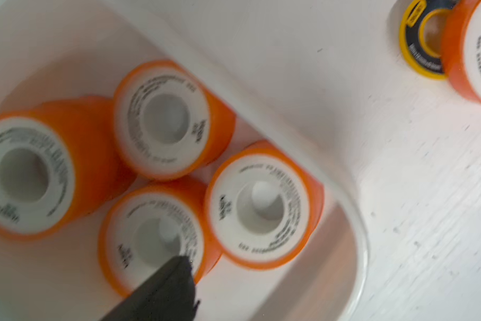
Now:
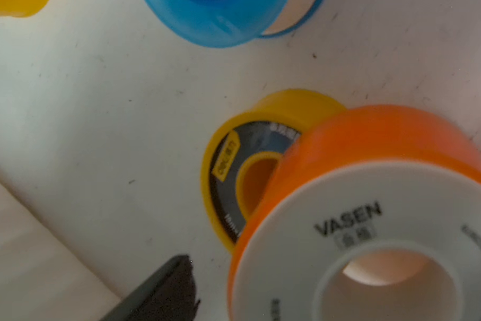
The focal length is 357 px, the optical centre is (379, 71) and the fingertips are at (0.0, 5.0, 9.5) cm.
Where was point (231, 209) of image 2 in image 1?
[414, 42]
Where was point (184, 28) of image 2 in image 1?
out of view
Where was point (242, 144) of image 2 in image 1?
[427, 6]
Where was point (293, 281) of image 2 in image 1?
out of view
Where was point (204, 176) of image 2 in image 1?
[403, 23]
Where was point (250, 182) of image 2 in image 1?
[429, 24]
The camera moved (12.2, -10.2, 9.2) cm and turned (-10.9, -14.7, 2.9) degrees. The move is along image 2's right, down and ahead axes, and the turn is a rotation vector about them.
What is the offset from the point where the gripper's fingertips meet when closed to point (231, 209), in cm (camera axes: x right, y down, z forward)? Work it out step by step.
Same point in image 1: (414, 42)
Lens distortion: small
With the camera's turn undone = (414, 42) rotated by (10.9, 14.7, -2.9) degrees = (511, -37)
Disparity in x = 511 − 231 = 280 px
Pixels from centre = 511 − 379 = 132 px
Depth = (focal length × move right − pixels from centre × move ahead) / disparity = (357 × 12.2 − 132 × 9.2) / 280 = (4355.4 − 1214.4) / 280 = 3141 / 280 = 11.2 cm
Right of the camera ≈ -4.6 cm
Down from the camera ≈ 4.0 cm
Offset = (right, down, depth) − fingertips = (-4.6, 4.0, 11.2) − (0.0, 5.0, 9.5) = (-4.6, -1.0, 1.7) cm
Between the fingers? no
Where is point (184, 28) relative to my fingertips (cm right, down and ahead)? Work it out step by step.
Same point in image 1: out of view, so can't triangulate
Depth ≈ 9.7 cm
Right of the camera = (x − centre x) × depth / focal length = (184 − 379) × 9.7 / 357 = -5.3 cm
Down from the camera = (y − centre y) × depth / focal length = (28 − 71) × 9.7 / 357 = -1.2 cm
Offset = (right, down, depth) − fingertips = (-5.3, -1.2, 9.7) − (0.0, 5.0, 9.5) = (-5.3, -6.2, 0.2) cm
Between the fingers? no
